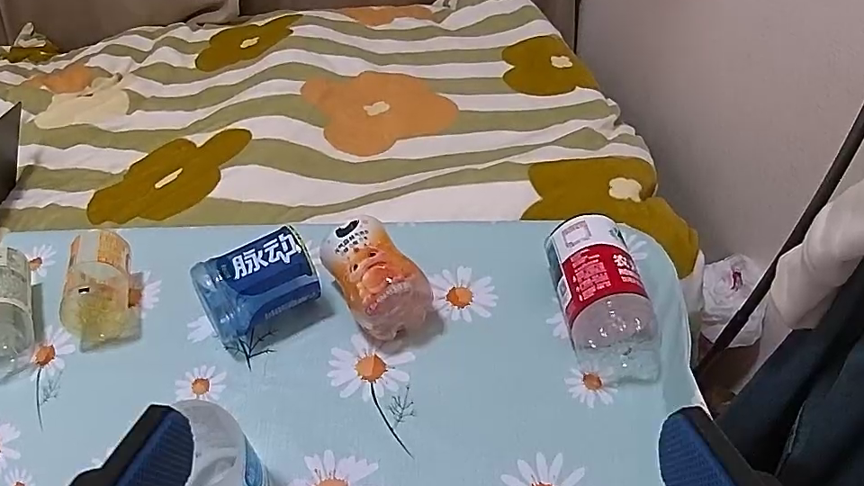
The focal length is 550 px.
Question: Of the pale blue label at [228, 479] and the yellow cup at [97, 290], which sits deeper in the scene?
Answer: The yellow cup

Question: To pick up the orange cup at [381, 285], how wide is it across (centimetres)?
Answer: ~5.5 cm

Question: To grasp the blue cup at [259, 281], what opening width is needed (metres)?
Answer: ~0.058 m

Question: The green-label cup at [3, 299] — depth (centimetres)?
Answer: ~36.0 cm

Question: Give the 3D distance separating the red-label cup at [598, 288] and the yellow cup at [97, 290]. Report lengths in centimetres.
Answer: ~37.5 cm

